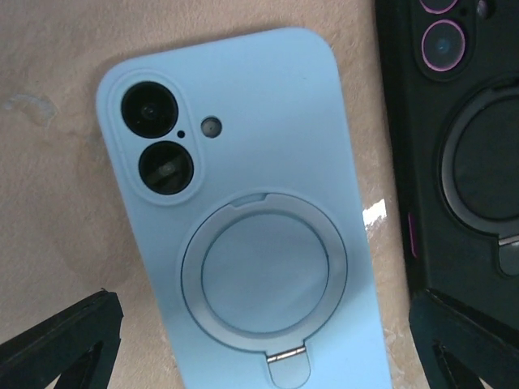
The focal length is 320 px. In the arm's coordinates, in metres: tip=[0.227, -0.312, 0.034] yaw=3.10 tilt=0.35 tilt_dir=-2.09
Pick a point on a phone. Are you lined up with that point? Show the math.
Phone: at (225, 135)
Going straight down, the gripper lands at: (259, 290)
Gap right in the picture: about -0.010 m
Gap up in the picture: about 0.052 m
Picture right, in the arm's axes = (cos(yaw), sin(yaw)) = (cos(3.10), sin(3.10)) = (-0.999, 0.042)
Picture up, in the arm's axes = (-sin(yaw), cos(yaw)) = (-0.042, -0.999)
Move = gap right * picture right + gap up * picture up = -0.010 * (-0.999, 0.042) + 0.052 * (-0.042, -0.999) = (0.008, -0.052) m
Goal = tip + move = (0.227, -0.312) + (0.008, -0.052) = (0.235, -0.364) m
Length of the move = sqrt(0.008^2 + (-0.052)^2) = 0.053 m
Lined up (within 0.02 m)? 0.053 >= 0.02, so no
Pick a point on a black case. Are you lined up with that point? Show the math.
Black case: at (452, 119)
Going straight down, the gripper lands at: (259, 290)
Gap right in the picture: about 0.068 m
Gap up in the picture: about 0.057 m
Picture right, in the arm's axes = (cos(yaw), sin(yaw)) = (cos(3.10), sin(3.10)) = (-0.999, 0.042)
Picture up, in the arm's axes = (-sin(yaw), cos(yaw)) = (-0.042, -0.999)
Move = gap right * picture right + gap up * picture up = 0.068 * (-0.999, 0.042) + 0.057 * (-0.042, -0.999) = (-0.070, -0.054) m
Goal = tip + move = (0.227, -0.312) + (-0.070, -0.054) = (0.157, -0.366) m
Length of the move = sqrt((-0.070)^2 + (-0.054)^2) = 0.088 m
Lined up (within 0.02 m)? 0.088 >= 0.02, so no
